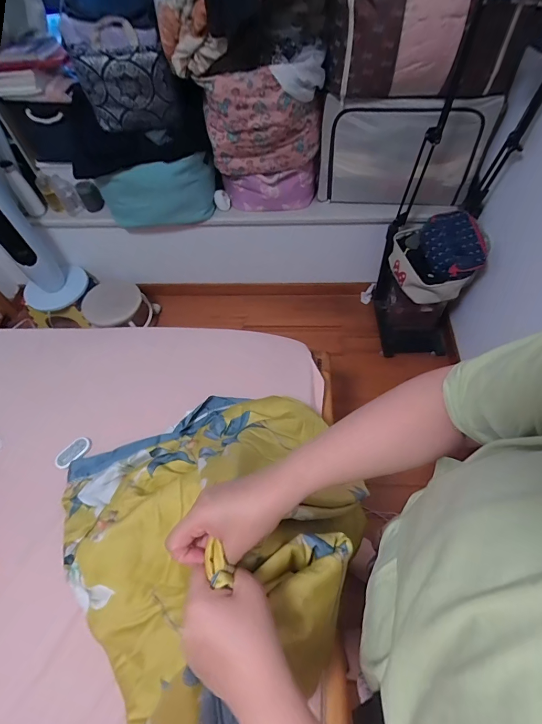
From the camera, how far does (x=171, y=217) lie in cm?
151.2

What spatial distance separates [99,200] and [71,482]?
1124 mm

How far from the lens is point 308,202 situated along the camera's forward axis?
150.7 cm

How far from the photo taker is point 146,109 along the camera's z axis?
3.891 ft

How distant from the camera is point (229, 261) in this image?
1.781 m

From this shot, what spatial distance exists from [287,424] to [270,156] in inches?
40.16

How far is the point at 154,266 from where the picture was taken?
70.77 inches

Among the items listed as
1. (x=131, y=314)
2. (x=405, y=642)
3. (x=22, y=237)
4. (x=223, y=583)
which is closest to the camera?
(x=405, y=642)

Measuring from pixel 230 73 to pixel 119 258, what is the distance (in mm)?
964

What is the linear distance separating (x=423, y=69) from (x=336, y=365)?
1015 millimetres

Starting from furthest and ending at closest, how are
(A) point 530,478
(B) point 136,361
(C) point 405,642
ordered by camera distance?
(B) point 136,361, (C) point 405,642, (A) point 530,478

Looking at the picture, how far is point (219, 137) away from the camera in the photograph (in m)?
1.247

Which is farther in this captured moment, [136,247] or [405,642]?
[136,247]

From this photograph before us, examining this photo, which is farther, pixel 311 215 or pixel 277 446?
pixel 311 215

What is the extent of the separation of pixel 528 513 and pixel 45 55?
1804 millimetres

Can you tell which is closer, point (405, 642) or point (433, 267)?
point (405, 642)

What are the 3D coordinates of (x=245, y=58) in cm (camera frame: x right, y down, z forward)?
(-6.9, -84.5, 101.6)

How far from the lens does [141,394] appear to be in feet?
4.103

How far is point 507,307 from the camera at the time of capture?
161.2 cm

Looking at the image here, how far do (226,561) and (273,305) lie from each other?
1554 mm

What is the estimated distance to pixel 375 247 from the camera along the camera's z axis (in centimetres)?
162.3

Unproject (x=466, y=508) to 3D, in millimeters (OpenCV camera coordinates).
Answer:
(146, 109, 263)

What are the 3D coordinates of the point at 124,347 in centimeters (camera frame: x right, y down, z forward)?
(-48.8, -4.9, 121.2)
